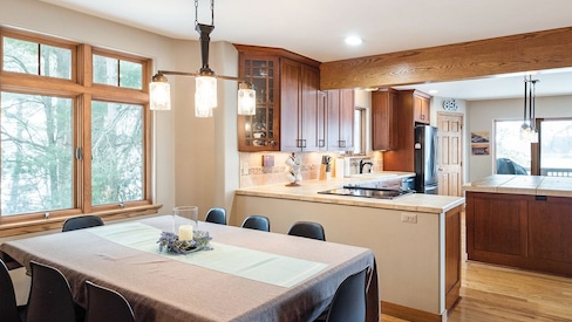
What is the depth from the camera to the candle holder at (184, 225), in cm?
212.3
